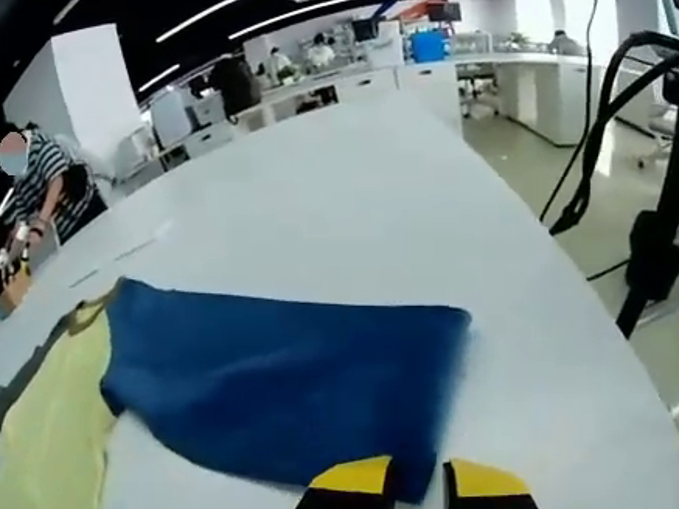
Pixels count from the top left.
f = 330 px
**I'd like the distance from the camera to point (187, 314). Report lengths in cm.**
approximately 26.2 centimetres

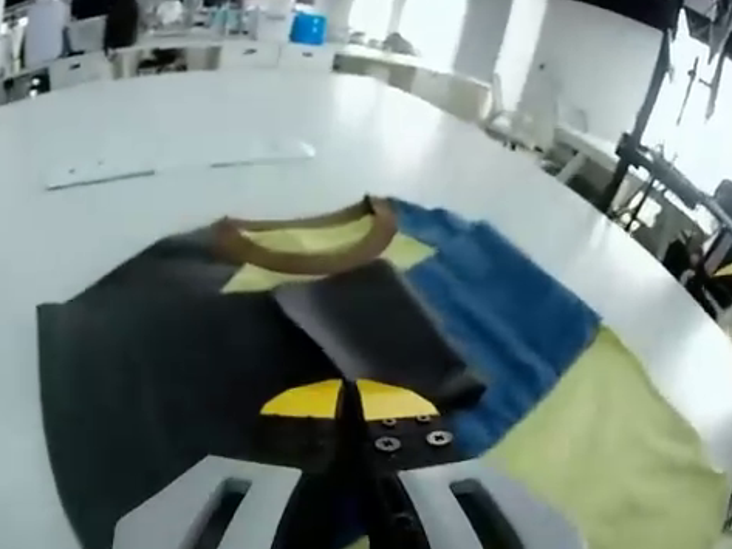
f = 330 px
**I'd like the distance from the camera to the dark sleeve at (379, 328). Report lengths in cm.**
approximately 16.8 centimetres

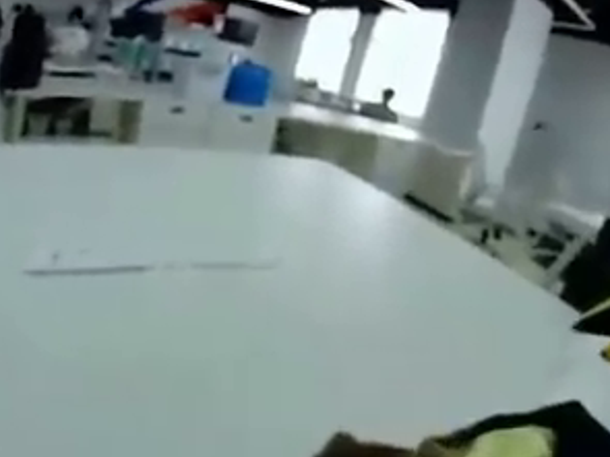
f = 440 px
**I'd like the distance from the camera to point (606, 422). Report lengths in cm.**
approximately 33.4 centimetres

